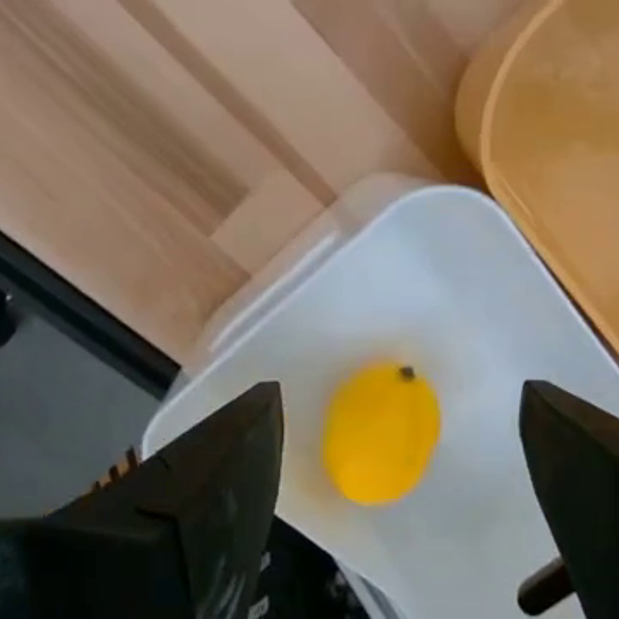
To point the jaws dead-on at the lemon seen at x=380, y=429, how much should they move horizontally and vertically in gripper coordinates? right by 0.1 cm and down by 7.3 cm
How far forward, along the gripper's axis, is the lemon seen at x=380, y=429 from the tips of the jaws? 10.8 cm
